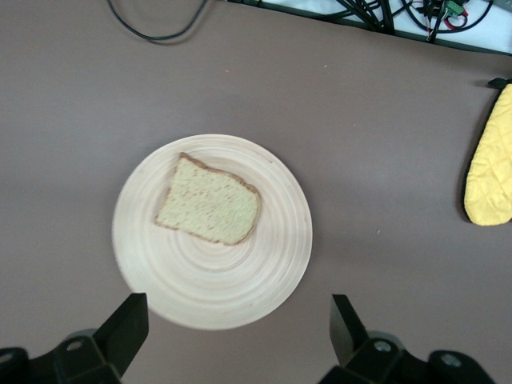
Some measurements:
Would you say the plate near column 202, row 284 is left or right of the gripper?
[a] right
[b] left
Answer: b
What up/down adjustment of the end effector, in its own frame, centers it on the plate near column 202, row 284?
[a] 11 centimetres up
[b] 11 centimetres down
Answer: b
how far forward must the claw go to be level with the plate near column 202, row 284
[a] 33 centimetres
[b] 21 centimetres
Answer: a
